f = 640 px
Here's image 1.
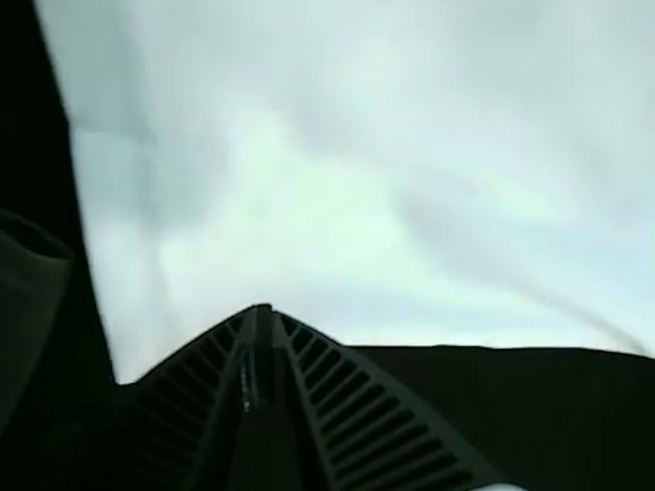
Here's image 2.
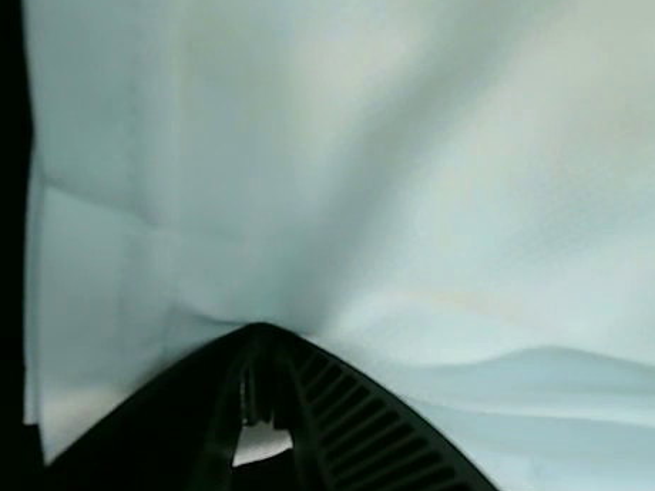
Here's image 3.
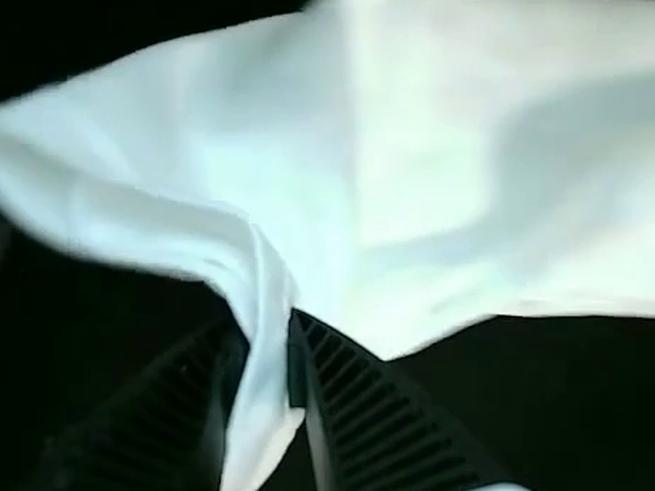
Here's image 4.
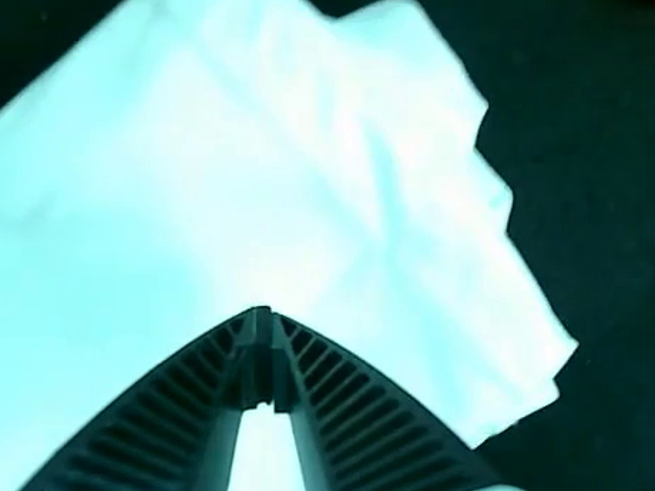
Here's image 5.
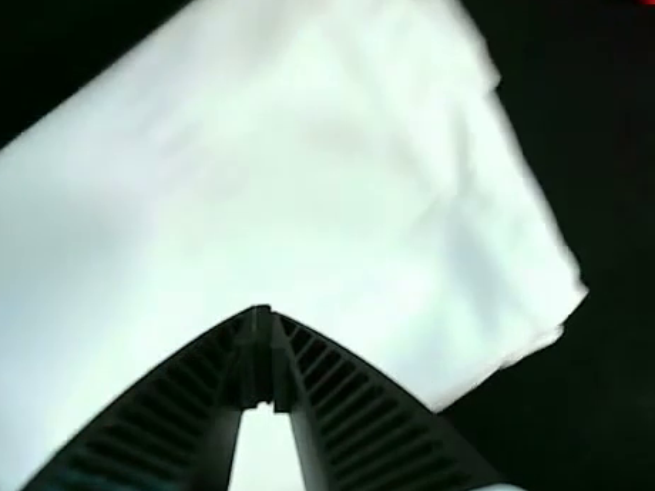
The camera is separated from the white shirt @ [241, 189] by 22.4cm.
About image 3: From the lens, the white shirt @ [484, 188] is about 22.6cm away.
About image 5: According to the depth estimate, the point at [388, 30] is 22.5cm from the camera.
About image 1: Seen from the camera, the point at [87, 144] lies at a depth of 16.2cm.
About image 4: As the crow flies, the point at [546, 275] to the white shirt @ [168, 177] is 12.1cm.
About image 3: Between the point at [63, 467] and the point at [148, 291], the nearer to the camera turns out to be the point at [63, 467].
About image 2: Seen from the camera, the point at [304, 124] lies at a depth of 13.3cm.
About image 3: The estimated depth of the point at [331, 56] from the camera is 20.6cm.
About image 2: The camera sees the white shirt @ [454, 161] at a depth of 14.0cm.
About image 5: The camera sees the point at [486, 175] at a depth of 22.3cm.
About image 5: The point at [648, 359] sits 22.5cm from the camera.
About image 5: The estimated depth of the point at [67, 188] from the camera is 22.5cm.
